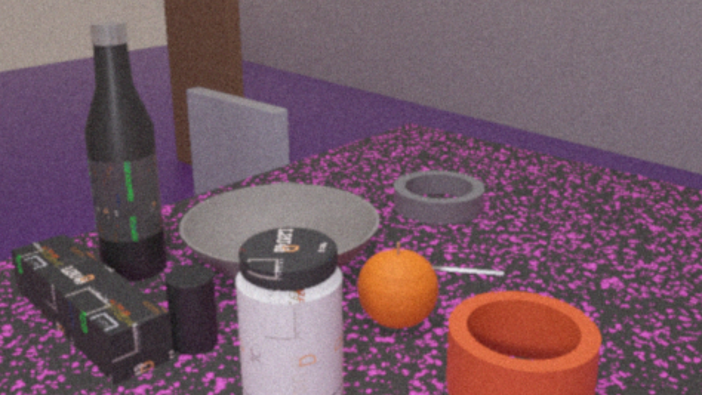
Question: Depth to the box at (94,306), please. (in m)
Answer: 0.551

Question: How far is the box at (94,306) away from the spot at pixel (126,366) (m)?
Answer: 0.053

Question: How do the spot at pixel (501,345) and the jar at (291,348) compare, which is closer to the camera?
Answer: jar at (291,348)

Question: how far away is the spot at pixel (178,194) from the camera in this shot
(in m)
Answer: 2.719

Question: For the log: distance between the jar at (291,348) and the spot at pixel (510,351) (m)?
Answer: 0.215

